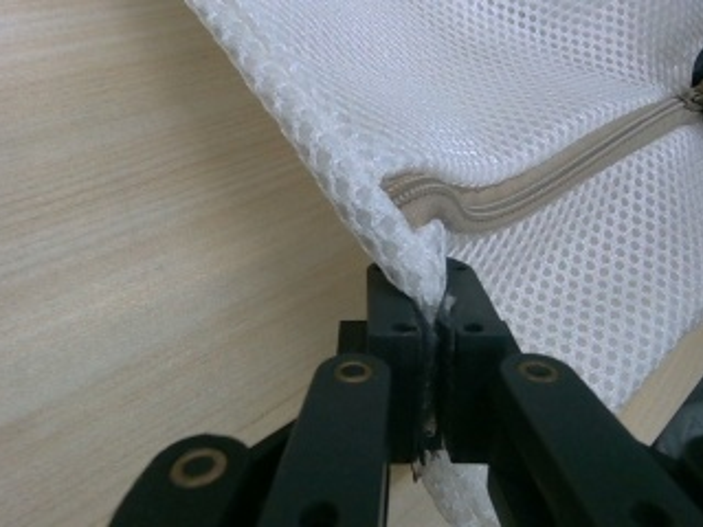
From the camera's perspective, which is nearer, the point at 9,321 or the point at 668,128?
the point at 9,321

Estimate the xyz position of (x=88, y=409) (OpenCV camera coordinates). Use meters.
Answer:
(-0.059, 0.033, 0.110)

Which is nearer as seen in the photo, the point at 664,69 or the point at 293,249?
the point at 293,249

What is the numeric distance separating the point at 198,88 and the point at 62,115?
0.124 feet

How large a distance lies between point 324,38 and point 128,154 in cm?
6.9

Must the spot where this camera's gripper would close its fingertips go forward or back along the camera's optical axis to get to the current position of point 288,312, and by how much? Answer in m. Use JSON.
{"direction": "forward", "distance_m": 0.021}

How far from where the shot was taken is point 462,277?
0.093m

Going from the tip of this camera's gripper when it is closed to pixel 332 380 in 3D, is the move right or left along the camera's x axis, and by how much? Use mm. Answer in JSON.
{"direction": "left", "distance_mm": 19}

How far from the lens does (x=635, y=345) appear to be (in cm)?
13.2

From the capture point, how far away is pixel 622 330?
132 mm

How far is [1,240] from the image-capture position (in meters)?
0.115

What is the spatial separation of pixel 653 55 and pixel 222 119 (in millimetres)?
167

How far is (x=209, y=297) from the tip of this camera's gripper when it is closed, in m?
0.055

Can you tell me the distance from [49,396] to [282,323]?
5.5cm

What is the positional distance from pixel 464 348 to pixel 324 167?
42 mm

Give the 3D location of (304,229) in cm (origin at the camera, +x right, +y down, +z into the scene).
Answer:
(-1.4, -1.0, 14.5)

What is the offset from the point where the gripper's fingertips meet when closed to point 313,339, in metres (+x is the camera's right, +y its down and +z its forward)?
(-0.027, 0.014, 0.022)

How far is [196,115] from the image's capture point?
0.145 meters

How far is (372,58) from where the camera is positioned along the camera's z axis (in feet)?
0.509

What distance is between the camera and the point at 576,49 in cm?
17.9

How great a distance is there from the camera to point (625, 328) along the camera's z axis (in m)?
0.132

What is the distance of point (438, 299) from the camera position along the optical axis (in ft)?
0.290

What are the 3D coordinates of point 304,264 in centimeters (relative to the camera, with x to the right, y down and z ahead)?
(-1.4, 0.0, 14.1)

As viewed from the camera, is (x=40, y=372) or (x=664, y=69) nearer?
(x=40, y=372)

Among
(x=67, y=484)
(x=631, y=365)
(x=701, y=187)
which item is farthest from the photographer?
(x=701, y=187)

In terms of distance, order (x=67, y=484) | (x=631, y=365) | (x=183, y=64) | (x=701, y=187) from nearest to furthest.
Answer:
(x=67, y=484) < (x=631, y=365) < (x=183, y=64) < (x=701, y=187)

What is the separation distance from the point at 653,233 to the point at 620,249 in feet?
0.069
